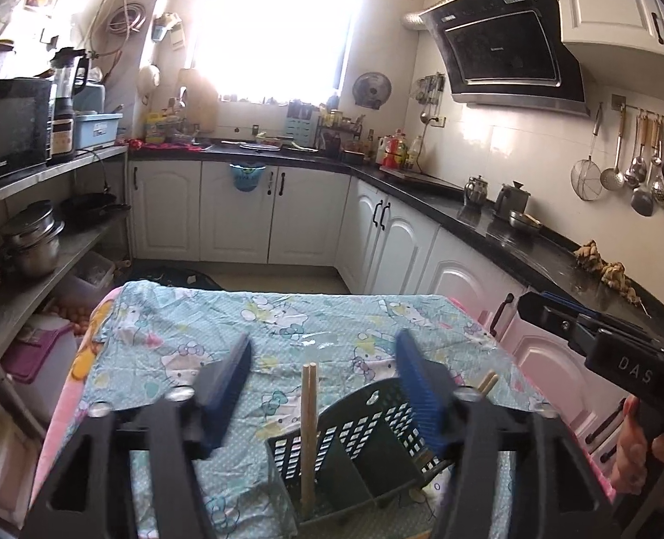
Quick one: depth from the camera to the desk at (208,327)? 439 millimetres.
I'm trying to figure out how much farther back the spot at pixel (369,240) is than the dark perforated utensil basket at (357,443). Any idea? 1128 millimetres.
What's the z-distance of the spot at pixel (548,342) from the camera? 485 millimetres.
